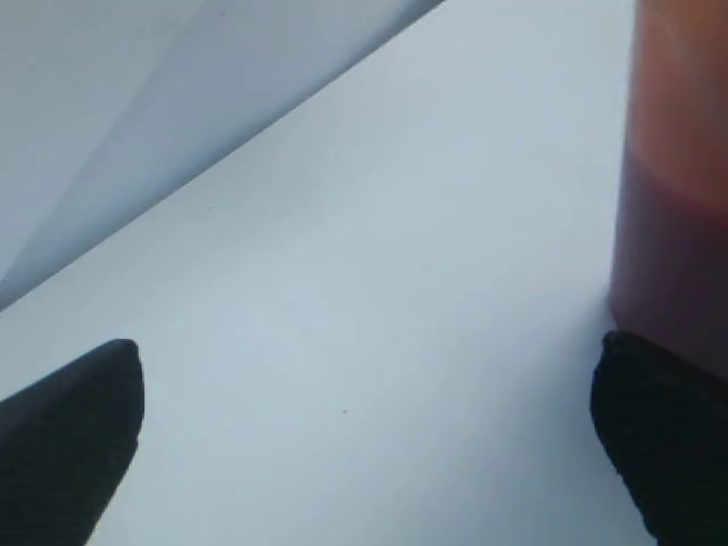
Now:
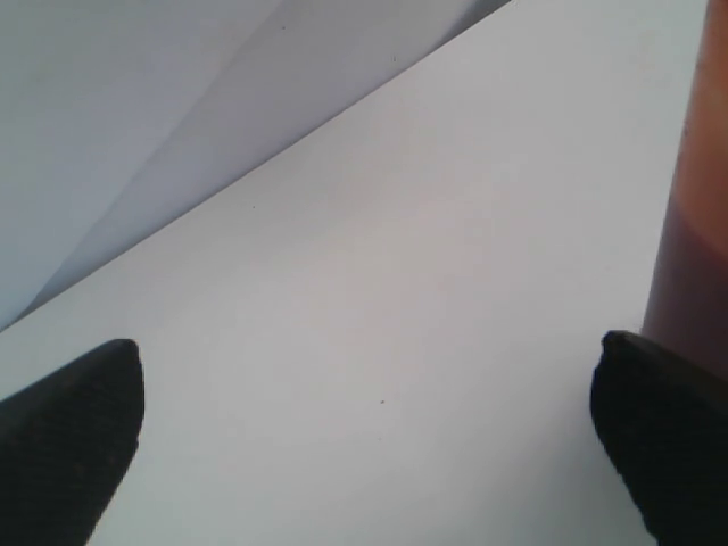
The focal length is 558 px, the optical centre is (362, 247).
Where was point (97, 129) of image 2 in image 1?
[25, 129]
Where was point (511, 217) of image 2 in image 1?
[477, 207]
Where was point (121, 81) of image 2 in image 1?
[49, 76]
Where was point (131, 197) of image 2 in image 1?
[72, 201]
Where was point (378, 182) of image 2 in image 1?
[339, 175]
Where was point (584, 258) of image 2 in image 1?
[553, 247]
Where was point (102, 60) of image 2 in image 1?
[26, 54]
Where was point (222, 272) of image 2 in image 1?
[173, 278]
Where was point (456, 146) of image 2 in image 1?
[420, 134]
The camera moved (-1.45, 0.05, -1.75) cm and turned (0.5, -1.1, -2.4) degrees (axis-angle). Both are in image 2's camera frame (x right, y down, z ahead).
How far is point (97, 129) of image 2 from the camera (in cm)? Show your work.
Match in image 1: (25, 129)
Lens distortion: small
Corrected for the turn = (25, 129) rotated by (-0.5, 1.1, 2.4) degrees = (45, 122)
Disparity in x = 45 - 97 = -52 px
Pixels from centre = 45 - 362 = -317 px
Depth = (focal length * move right - pixels from centre * move ahead) / disparity = (558 * (-1.45) - (-317) * (-1.75)) / (-52) = (-809.1 - 554.75) / (-52) = -1363.85 / (-52) = 26.2 cm
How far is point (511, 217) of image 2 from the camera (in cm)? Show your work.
Match in image 1: (477, 207)
Lens distortion: small
Corrected for the turn = (477, 207) rotated by (-0.5, 1.1, 2.4) degrees = (490, 217)
Disparity in x = 490 - 511 = -21 px
Pixels from centre = 490 - 362 = 128 px
Depth = (focal length * move right - pixels from centre * move ahead) / disparity = (558 * (-1.45) - 128 * (-1.75)) / (-21) = (-809.1 - (-224)) / (-21) = -585.1 / (-21) = 27.9 cm
